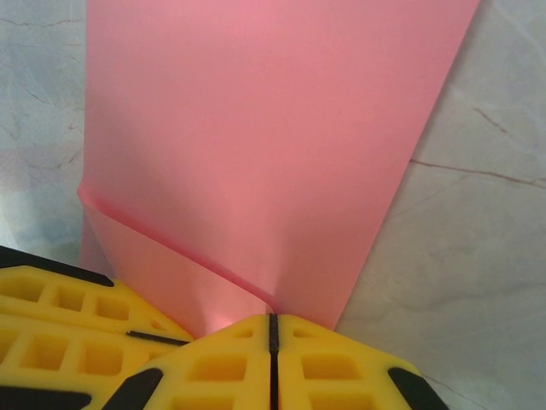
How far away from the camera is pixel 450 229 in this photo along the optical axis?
2.61 inches

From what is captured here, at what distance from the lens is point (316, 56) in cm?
6.9

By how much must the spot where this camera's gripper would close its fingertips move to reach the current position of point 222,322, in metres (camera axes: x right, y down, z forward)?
(-0.016, 0.000, 0.009)

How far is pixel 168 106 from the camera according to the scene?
9.1cm

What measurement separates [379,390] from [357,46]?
0.06m

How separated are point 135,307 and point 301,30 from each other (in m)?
0.09

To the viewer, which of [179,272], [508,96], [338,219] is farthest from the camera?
[179,272]

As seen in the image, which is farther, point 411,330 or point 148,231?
point 148,231

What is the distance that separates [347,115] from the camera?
70 millimetres

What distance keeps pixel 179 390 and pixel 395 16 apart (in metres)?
0.08

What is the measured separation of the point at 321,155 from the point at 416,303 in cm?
3.9

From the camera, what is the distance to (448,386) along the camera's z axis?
7.5 centimetres

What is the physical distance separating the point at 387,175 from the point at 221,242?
49 millimetres

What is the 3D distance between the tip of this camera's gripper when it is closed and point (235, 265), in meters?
0.02

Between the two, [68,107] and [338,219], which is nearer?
[338,219]

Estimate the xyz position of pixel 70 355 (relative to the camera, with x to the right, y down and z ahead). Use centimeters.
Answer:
(-4.6, 3.5, 7.8)

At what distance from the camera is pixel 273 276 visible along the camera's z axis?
0.296 ft

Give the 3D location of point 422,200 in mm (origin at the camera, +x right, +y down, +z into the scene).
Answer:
(31, -1, 67)

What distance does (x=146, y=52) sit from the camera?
90 mm

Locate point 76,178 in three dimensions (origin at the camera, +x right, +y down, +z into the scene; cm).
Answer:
(-6.9, -1.0, 12.0)

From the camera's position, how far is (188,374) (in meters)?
0.06

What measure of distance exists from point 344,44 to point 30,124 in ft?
0.39

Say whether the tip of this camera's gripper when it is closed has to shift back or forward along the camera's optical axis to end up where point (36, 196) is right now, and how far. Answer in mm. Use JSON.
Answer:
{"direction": "forward", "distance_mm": 44}

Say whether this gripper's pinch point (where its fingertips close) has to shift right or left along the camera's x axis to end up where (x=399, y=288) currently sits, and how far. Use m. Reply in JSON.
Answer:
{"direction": "right", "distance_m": 0.028}

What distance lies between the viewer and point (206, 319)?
103 millimetres

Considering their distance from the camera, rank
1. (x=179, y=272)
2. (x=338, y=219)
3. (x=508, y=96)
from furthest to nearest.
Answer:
(x=179, y=272), (x=338, y=219), (x=508, y=96)

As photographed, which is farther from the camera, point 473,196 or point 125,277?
point 125,277
